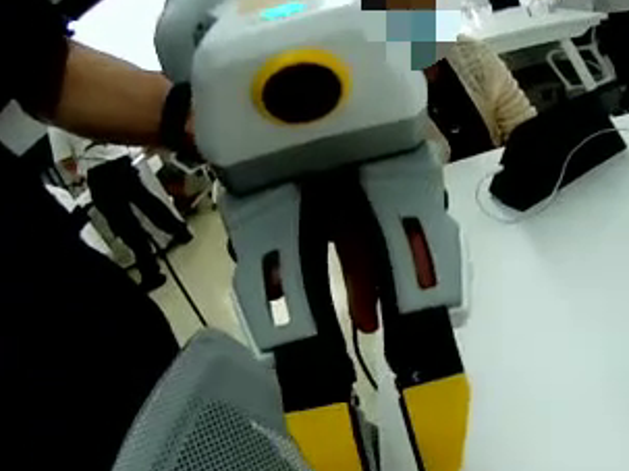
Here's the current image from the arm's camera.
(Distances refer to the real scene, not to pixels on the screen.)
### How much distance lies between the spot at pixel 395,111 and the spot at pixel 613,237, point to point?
~38.2cm.

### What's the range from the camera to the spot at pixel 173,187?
~393.5cm.

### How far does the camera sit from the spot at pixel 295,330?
~13.7cm.

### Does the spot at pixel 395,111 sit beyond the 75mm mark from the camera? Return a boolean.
True

